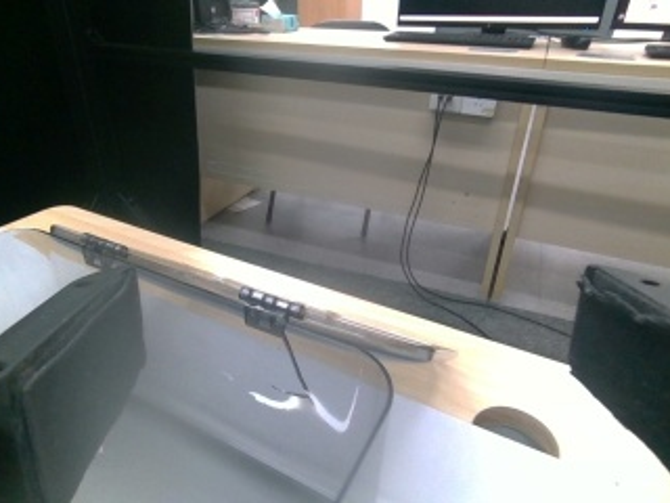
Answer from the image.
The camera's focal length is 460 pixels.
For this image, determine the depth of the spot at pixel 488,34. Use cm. 143.7 centimetres
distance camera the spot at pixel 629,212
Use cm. 120.1 centimetres
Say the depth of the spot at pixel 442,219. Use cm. 141.4 centimetres
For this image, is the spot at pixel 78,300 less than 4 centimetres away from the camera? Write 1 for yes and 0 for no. 0
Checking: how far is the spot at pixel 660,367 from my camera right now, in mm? 70 millimetres
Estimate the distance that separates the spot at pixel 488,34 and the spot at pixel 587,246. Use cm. 71.5 centimetres
